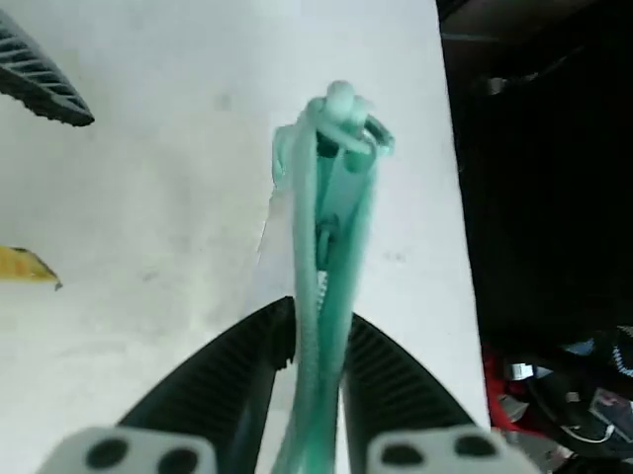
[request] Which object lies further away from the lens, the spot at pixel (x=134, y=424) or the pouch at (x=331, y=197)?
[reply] the pouch at (x=331, y=197)
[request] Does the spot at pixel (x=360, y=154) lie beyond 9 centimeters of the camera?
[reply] yes
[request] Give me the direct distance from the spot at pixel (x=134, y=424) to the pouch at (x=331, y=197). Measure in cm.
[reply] 7.2 centimeters
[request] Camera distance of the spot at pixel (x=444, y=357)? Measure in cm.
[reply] 48.2 centimeters
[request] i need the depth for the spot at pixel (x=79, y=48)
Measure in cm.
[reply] 29.3 centimeters
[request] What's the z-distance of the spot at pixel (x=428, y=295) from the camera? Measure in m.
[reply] 0.470 meters
